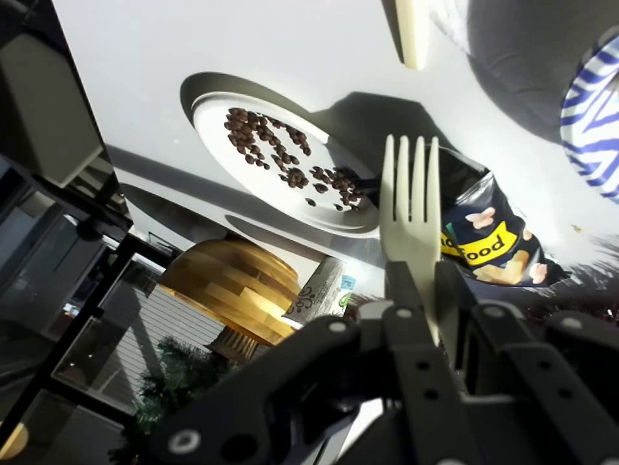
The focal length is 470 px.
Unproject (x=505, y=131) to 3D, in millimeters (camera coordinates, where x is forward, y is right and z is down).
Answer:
(289, 122, -63)

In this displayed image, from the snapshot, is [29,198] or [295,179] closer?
[295,179]

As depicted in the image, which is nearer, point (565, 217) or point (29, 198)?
point (565, 217)

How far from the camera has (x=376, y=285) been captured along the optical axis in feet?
2.413

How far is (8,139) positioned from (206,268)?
98.4 centimetres

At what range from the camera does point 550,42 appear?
219 mm

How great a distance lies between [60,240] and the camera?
4.303 meters

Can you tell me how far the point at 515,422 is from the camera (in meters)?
0.087

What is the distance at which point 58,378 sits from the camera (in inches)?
60.84

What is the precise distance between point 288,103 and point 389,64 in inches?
4.60

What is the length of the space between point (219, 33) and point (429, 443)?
0.338 m

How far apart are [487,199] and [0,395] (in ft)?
19.173

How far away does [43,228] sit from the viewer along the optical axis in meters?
4.089

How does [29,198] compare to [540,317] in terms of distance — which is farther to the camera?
[29,198]

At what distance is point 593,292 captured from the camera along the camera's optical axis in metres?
0.407

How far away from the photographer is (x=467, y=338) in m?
0.130

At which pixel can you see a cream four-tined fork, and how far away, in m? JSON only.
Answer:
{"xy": [411, 236], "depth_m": 0.178}

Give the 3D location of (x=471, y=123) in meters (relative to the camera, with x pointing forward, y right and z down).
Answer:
(0.298, 0.104, -0.070)
